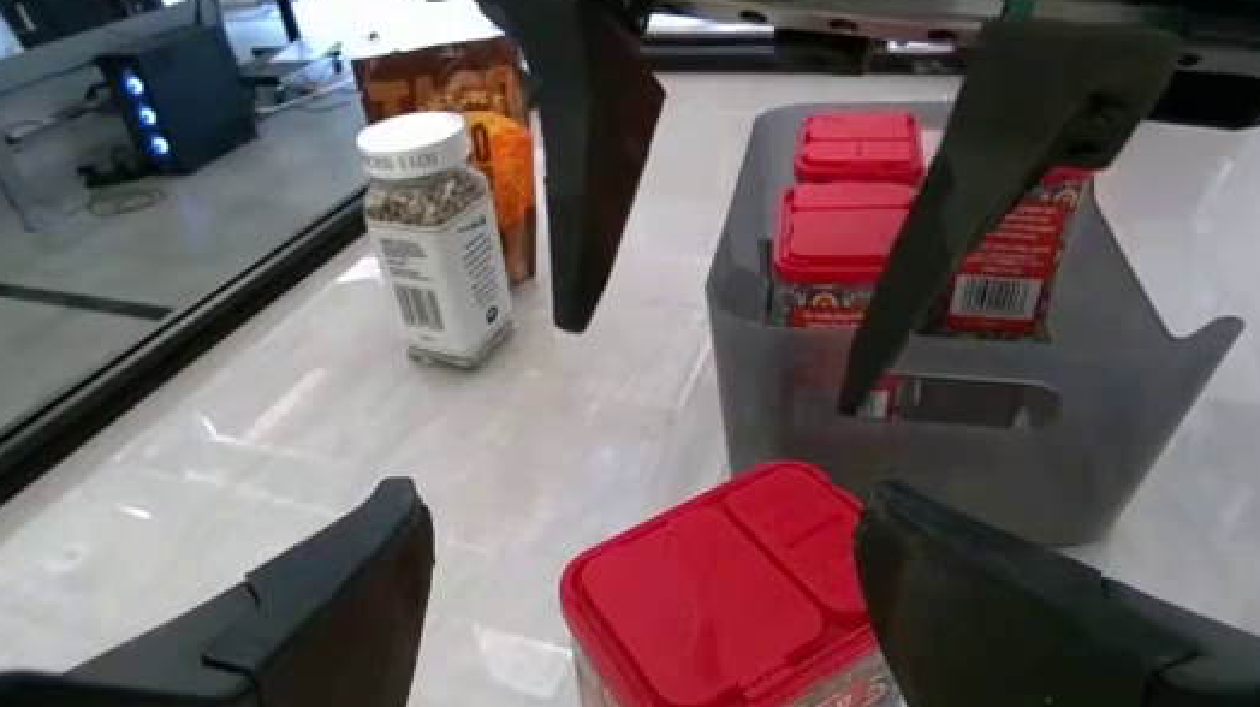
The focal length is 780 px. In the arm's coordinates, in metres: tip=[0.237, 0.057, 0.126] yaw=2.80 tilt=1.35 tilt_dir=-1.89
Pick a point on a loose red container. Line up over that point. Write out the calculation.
Loose red container: pixel (737, 619)
Spot straight below the gripper: (655, 690)
Error right in the image ~ 0.015 m
Error up in the image ~ 0.012 m
Image right, in the arm's axes = (cos(yaw), sin(yaw)) = (cos(2.80), sin(2.80)) = (-0.942, 0.335)
Image up, in the arm's axes = (-sin(yaw), cos(yaw)) = (-0.335, -0.942)
Move = error right * image right + error up * image up = 0.015 * (-0.942, 0.335) + 0.012 * (-0.335, -0.942) = (-0.018, -0.006) m
New position = tip + move = (0.237, 0.057) + (-0.018, -0.006) = (0.219, 0.051) m
Distance to move = sqrt((-0.018)**2 + (-0.006)**2) = 0.019 m
Already lined up (within 0.02 m)? 0.019 < 0.02, so yes
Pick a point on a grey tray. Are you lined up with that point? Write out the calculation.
Grey tray: pixel (1104, 402)
Spot straight below the gripper: (655, 690)
Error right in the image ~ 0.130 m
Error up in the image ~ 0.094 m
Image right, in the arm's axes = (cos(yaw), sin(yaw)) = (cos(2.80), sin(2.80)) = (-0.942, 0.335)
Image up, in the arm's axes = (-sin(yaw), cos(yaw)) = (-0.335, -0.942)
Move = error right * image right + error up * image up = 0.130 * (-0.942, 0.335) + 0.094 * (-0.335, -0.942) = (-0.154, -0.045) m
New position = tip + move = (0.237, 0.057) + (-0.154, -0.045) = (0.083, 0.012) m
Distance to move = sqrt((-0.154)**2 + (-0.045)**2) = 0.160 m
Lined up (within 0.02 m)? 0.160 >= 0.02, so no
